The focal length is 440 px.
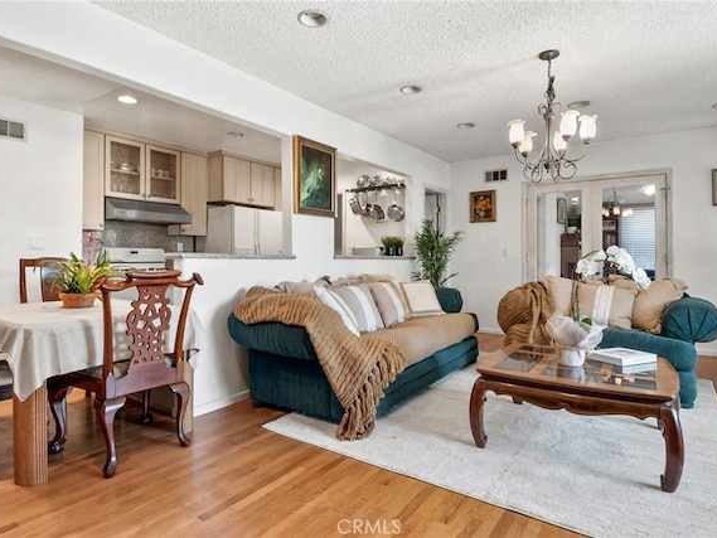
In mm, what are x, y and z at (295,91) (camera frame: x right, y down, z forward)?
(-521, -1465, 3638)

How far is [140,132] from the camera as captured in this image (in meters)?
4.64

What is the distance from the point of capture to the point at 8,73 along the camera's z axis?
3120 millimetres

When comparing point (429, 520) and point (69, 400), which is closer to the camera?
point (429, 520)

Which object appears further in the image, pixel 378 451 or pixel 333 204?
pixel 333 204

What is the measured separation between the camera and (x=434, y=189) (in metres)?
6.18

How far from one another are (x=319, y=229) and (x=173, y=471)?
7.86ft

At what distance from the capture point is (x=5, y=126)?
11.8 feet

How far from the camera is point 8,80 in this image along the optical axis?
3.23m

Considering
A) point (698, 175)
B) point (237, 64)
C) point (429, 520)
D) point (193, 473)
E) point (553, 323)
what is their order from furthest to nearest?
point (698, 175), point (237, 64), point (553, 323), point (193, 473), point (429, 520)

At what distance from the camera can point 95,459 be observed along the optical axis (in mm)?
2225

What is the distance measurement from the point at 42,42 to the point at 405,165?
3.84 metres

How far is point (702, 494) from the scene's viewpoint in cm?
191

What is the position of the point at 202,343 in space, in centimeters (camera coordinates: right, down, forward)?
(-92, 43, 257)

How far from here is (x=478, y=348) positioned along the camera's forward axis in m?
4.67

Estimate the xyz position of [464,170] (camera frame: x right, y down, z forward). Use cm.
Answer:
(152, -141, 640)

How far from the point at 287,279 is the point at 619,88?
3.16m

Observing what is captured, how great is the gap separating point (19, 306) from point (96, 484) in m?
1.30

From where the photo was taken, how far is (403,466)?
216 cm

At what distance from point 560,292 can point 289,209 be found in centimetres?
248

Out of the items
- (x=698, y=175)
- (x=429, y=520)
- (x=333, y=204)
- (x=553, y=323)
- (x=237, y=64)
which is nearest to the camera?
(x=429, y=520)

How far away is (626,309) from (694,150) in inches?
100
